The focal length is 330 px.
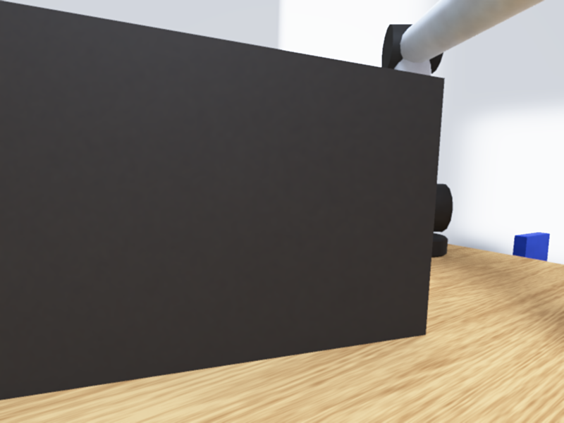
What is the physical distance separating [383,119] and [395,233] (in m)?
0.092

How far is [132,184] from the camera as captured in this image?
0.201m

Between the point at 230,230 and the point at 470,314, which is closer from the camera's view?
the point at 230,230

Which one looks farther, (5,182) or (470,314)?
(470,314)

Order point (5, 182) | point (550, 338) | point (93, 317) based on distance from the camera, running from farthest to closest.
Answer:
point (550, 338) → point (93, 317) → point (5, 182)

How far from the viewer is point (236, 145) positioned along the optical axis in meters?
0.219

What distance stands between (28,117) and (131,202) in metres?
0.069

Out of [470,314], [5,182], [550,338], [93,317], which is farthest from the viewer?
[470,314]

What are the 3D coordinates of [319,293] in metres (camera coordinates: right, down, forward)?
(0.029, 0.063, 0.251)

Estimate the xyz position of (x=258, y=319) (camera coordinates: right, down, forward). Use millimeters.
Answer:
(-17, 78, 236)

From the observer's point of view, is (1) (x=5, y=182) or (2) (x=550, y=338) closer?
(1) (x=5, y=182)

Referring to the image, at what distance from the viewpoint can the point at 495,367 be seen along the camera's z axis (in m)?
0.240

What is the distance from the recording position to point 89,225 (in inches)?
7.68

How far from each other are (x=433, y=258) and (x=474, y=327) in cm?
31.4

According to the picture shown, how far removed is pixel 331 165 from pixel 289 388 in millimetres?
154

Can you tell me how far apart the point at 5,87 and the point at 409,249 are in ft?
0.954

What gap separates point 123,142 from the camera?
0.197 meters

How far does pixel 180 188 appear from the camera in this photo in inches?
8.27

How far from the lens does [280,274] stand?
0.238 meters

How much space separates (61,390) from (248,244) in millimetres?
143

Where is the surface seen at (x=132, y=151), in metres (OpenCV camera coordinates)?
(-0.090, -0.036, 0.199)

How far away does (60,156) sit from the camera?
187 millimetres

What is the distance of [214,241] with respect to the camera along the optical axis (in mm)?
220
